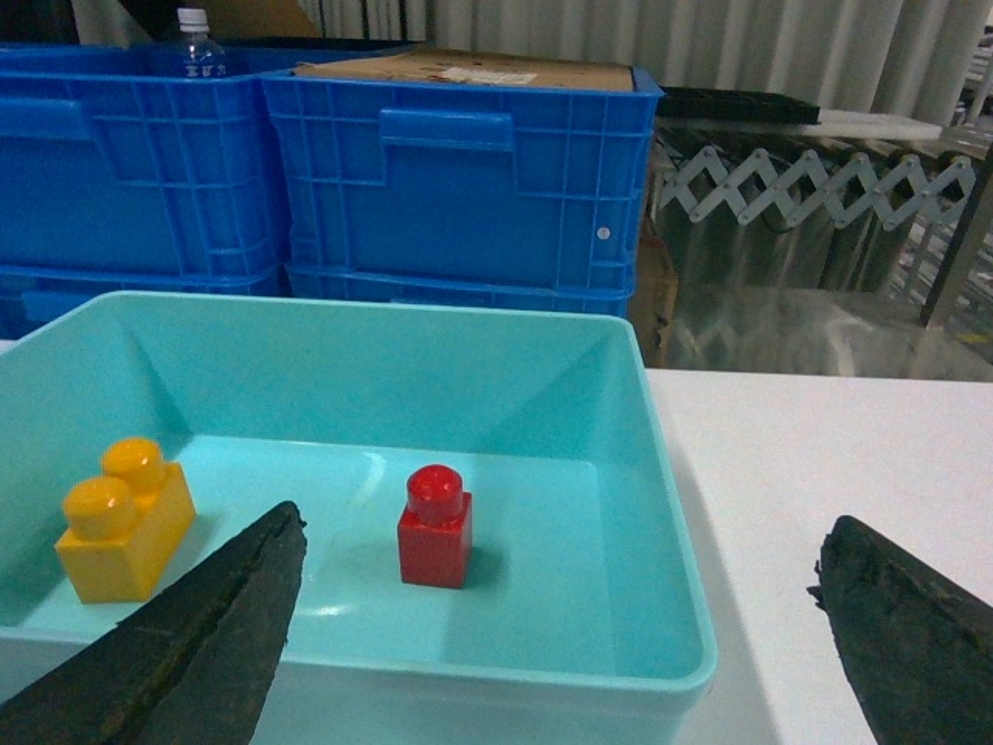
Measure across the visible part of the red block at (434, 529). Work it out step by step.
Real size ≈ 6.0 cm
Endpoints: (433, 585), (436, 464)
Size in pixels = √((436 - 433)² + (585 - 464)²) = 121 px
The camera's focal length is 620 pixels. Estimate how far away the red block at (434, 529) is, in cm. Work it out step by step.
Depth = focal length × real size / size in pixels = 620 × 6.0 / 121 = 30.7 cm
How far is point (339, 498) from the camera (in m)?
0.363
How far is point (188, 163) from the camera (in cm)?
48.5
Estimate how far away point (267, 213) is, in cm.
54.3
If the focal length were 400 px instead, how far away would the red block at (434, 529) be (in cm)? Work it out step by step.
Depth = focal length × real size / size in pixels = 400 × 6.0 / 121 = 19.8 cm
